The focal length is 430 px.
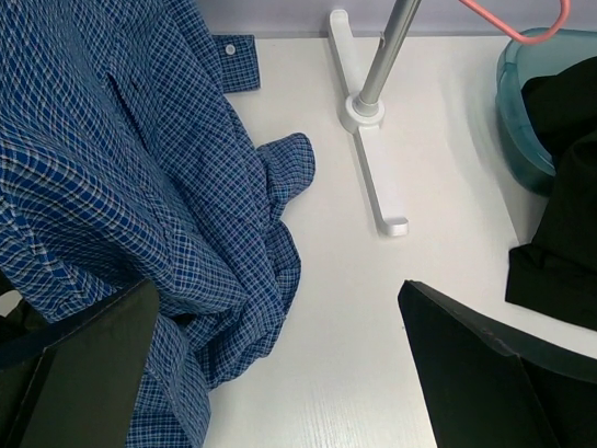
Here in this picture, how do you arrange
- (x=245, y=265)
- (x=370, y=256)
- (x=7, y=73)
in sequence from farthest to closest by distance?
(x=370, y=256), (x=245, y=265), (x=7, y=73)

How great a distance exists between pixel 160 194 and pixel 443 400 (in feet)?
0.843

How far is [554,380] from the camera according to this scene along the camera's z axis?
68mm

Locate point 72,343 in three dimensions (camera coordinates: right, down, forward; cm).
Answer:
(-4.8, 2.6, 8.8)

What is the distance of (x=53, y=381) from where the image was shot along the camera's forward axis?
80 mm

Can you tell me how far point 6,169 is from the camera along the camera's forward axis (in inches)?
5.13

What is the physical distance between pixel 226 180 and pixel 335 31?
368 mm

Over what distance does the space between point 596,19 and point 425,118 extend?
1.354 feet

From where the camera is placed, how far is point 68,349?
86mm

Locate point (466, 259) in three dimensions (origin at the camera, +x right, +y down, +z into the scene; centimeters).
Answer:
(20.8, 4.4, 53.5)

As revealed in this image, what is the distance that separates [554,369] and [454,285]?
46.8 cm

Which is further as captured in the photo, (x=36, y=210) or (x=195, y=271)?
(x=195, y=271)

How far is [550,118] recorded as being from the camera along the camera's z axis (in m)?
0.552

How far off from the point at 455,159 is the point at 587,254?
0.653 ft

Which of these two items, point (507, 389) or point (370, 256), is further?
point (370, 256)

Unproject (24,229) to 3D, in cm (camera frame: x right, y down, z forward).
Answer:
(-9.2, 0.2, 13.9)

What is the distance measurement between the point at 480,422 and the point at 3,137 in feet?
0.518

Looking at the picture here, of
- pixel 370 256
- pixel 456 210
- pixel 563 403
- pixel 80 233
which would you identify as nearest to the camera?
pixel 563 403

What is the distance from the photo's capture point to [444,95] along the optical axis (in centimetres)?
64.7

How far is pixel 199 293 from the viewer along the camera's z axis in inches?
11.48

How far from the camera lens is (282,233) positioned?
0.501 metres

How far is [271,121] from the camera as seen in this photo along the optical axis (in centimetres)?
58.6

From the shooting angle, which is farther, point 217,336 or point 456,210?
point 456,210
